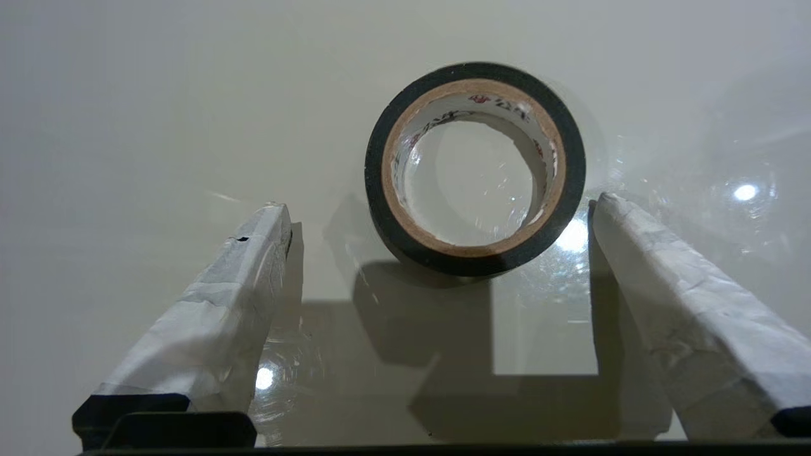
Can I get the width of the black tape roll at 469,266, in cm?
About 6.8 centimeters.
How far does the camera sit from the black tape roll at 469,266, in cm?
About 12.5 centimeters.
